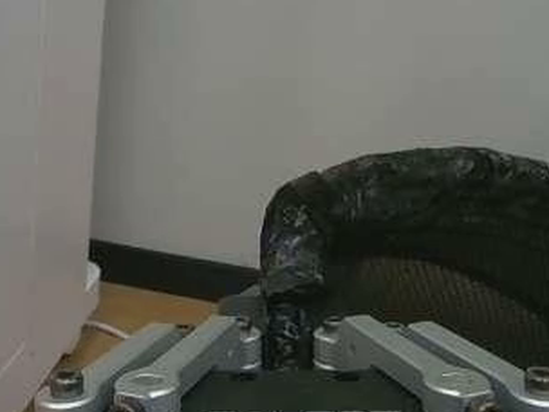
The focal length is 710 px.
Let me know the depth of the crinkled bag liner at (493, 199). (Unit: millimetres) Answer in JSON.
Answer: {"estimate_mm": 271}
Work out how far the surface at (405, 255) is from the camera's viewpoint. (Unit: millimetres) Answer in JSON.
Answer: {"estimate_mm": 277}
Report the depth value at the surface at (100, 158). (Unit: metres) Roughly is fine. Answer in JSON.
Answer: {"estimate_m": 0.95}
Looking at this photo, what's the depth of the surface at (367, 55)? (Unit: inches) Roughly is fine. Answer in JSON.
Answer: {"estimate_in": 34}
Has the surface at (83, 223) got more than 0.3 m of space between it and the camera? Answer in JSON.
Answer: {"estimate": true}
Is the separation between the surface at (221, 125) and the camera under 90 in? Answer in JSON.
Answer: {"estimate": true}
